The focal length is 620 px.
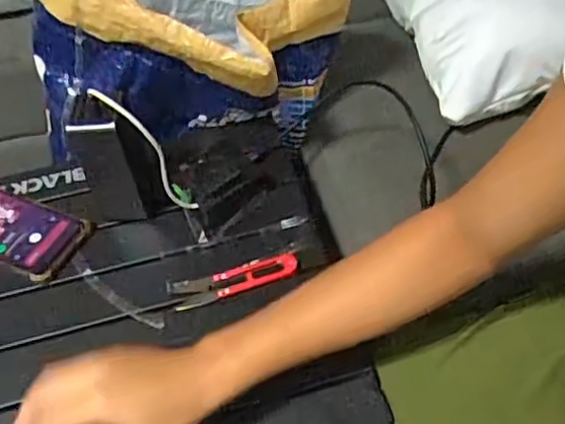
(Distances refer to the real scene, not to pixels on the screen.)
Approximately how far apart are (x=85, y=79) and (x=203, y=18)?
192mm

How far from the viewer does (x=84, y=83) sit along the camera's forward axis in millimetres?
675

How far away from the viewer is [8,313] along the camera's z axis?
58.9 centimetres

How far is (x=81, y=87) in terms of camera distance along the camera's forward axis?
679 mm

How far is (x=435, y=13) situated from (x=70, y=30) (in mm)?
435

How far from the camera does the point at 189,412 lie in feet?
1.40

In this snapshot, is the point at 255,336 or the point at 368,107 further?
the point at 368,107

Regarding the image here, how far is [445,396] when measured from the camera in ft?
1.68

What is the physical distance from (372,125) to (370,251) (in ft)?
1.13

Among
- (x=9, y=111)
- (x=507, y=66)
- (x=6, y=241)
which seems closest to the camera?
(x=6, y=241)

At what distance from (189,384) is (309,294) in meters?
0.11

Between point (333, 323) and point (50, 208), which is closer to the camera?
point (333, 323)

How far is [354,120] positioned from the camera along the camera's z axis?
2.549 ft

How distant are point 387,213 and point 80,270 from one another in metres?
0.36

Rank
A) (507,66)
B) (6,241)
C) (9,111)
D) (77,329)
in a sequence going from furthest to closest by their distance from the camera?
(9,111) → (507,66) → (6,241) → (77,329)

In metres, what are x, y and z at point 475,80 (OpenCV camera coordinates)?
(0.220, -0.150, 0.711)

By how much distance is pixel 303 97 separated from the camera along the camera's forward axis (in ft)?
2.47

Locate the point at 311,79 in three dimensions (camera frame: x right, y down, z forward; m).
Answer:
(0.035, -0.157, 0.738)

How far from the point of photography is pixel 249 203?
0.62 metres

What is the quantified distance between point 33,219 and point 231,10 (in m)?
0.36

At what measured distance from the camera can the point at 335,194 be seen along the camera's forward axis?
75.9cm

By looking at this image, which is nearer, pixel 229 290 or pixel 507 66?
pixel 229 290

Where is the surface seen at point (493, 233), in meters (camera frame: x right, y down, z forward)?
(0.138, 0.014, 0.406)
